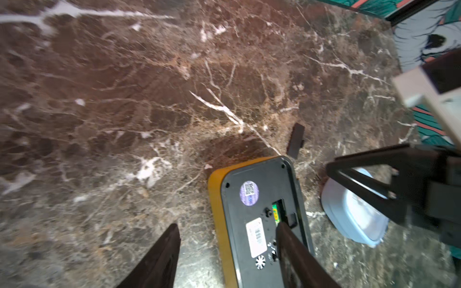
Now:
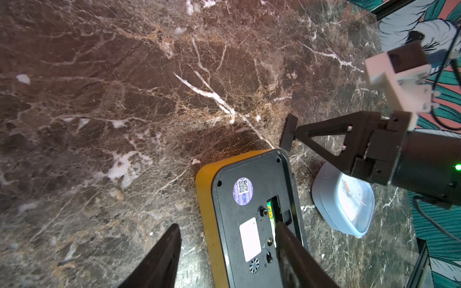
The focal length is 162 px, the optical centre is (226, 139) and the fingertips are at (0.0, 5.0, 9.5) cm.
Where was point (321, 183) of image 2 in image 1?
[330, 190]
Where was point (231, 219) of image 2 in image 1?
[238, 217]
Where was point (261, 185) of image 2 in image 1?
[266, 189]
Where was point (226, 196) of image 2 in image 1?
[234, 197]
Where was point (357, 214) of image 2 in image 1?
[369, 223]
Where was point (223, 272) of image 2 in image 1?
[231, 266]
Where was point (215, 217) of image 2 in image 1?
[223, 215]
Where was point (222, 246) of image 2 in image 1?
[230, 242]
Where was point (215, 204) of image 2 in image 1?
[223, 203]
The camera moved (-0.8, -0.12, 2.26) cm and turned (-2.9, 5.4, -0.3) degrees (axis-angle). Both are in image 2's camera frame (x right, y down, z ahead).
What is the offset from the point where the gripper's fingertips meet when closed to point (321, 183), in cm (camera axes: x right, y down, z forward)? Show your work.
Same point in image 1: (330, 190)
Lens distortion: small
With the camera's turn undone = (330, 190) rotated by (2.9, -5.4, 0.3) degrees = (308, 179)
Disparity in x = 308 − 321 = -13 px
Pixels from centre = 308 − 226 = 82 px
Depth = (focal length × move right − pixels from centre × move ahead) ÷ disparity = (162 × (-0.8) − 82 × 2.26) ÷ (-13) = (-129.6 − 185.32) ÷ (-13) = -314.92 ÷ (-13) = 24.2 cm
Right of the camera ≈ 14.3 cm
Down from the camera ≈ 6.2 cm
Offset = (right, down, depth) − fingertips = (14.3, 6.2, 24.2) − (0.0, 5.0, 9.5) = (14.3, 1.2, 14.7) cm
Would the fingertips close on that exact spot? no
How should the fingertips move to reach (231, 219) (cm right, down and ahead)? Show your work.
Same point in image 1: (238, 217)
Lens distortion: small
With the camera's turn undone = (238, 217) rotated by (2.9, -5.4, 0.3) degrees = (222, 207)
Disparity in y = 207 − 219 = -12 px
Pixels from centre = 207 − 139 = 68 px
Depth = (focal length × move down − pixels from centre × move ahead) ÷ disparity = (162 × (-0.12) − 68 × 2.26) ÷ (-12) = (-19.44 − 153.68) ÷ (-12) = -173.12 ÷ (-12) = 14.4 cm
Right of the camera ≈ 0.4 cm
Down from the camera ≈ 6.6 cm
Offset = (right, down, depth) − fingertips = (0.4, 6.6, 14.4) − (0.0, 5.0, 9.5) = (0.4, 1.6, 4.9) cm
Would the fingertips close on that exact spot? no
